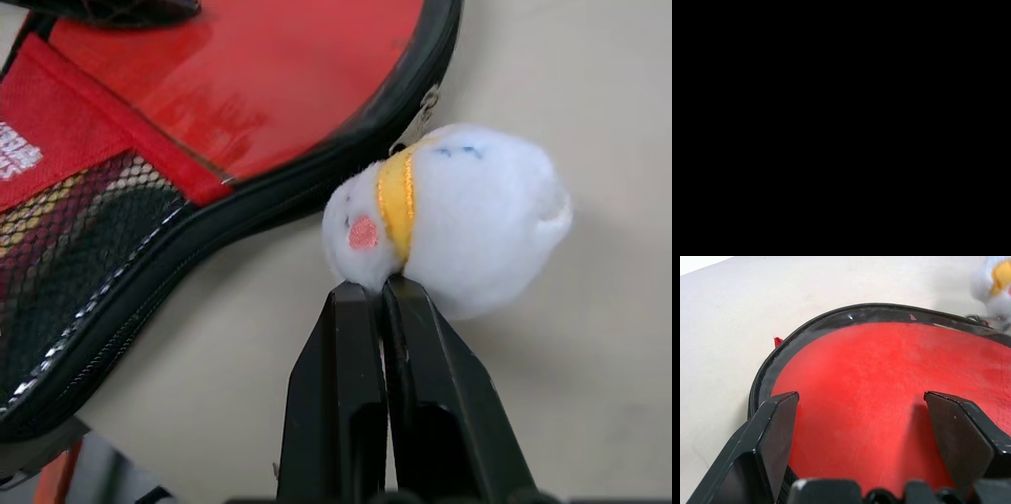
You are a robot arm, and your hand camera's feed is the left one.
Before I do anything, I need to know how wide the small white plush charm at pixel (x=452, y=215) is. Tell me briefly.
Somewhere near 5.2 cm.
